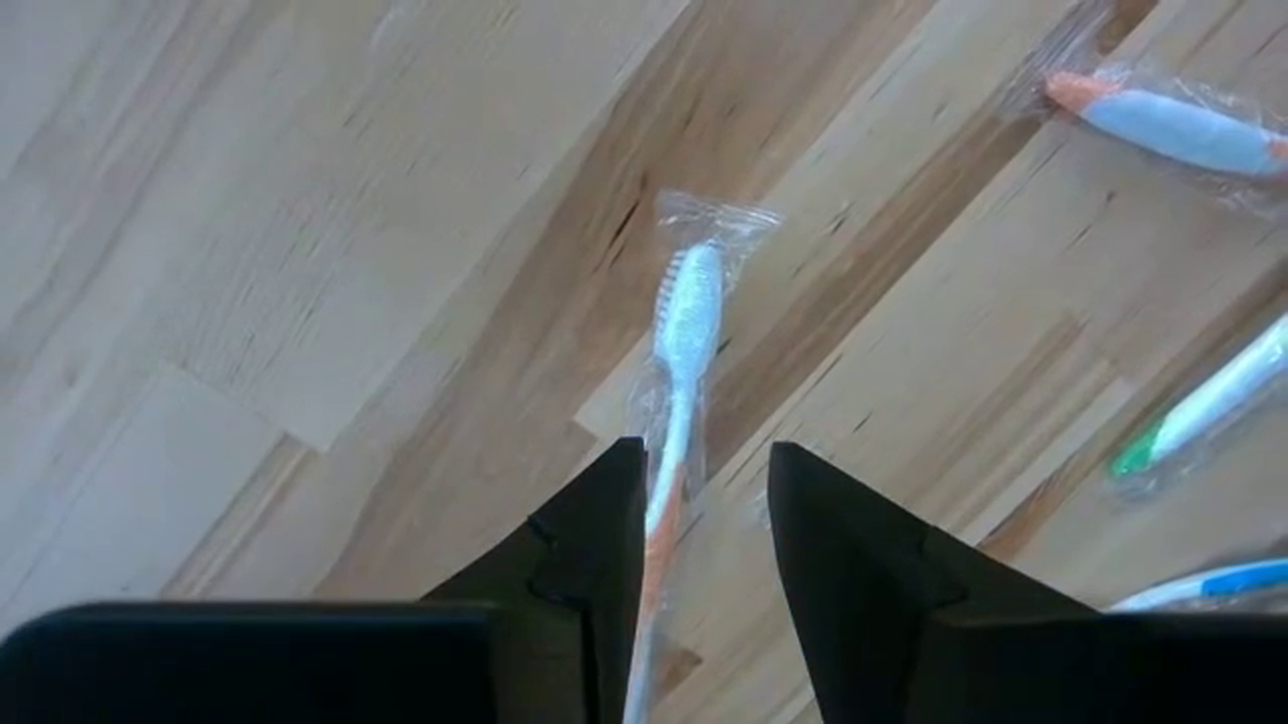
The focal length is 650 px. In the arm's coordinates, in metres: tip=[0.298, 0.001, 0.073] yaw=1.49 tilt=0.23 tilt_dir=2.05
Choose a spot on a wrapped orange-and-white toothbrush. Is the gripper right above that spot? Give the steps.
Wrapped orange-and-white toothbrush: at (681, 373)
Where the gripper would land: (638, 383)
Error right in the picture ≈ 0.011 m
Error up in the picture ≈ 0.003 m
Picture right, in the arm's axes = (cos(yaw), sin(yaw)) = (cos(1.49), sin(1.49)) = (0.081, 0.997)
Picture up, in the arm's axes = (-sin(yaw), cos(yaw)) = (-0.997, 0.081)
Move = error right * picture right + error up * picture up = 0.011 * (0.081, 0.997) + 0.003 * (-0.997, 0.081) = (-0.002, 0.011) m
Goal = tip + move = (0.298, 0.001) + (-0.002, 0.011) = (0.296, 0.012) m
Length of the move = sqrt((-0.002)^2 + 0.011^2) = 0.011 m
Lined up (within 0.02 m)? 0.011 < 0.02, so yes
